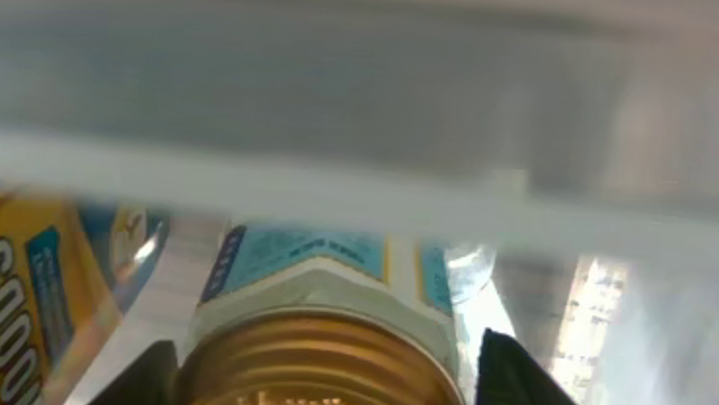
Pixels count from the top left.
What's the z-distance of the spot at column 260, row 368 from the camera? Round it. 3 inches
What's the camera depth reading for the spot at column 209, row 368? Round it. 3 inches
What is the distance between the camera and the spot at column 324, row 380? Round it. 3 inches
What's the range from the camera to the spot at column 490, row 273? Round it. 5 inches
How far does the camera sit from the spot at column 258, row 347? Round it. 3 inches
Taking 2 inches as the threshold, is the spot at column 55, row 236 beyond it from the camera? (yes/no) yes
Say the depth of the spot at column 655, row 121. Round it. 5 inches
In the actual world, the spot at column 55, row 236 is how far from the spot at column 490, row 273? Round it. 3 inches
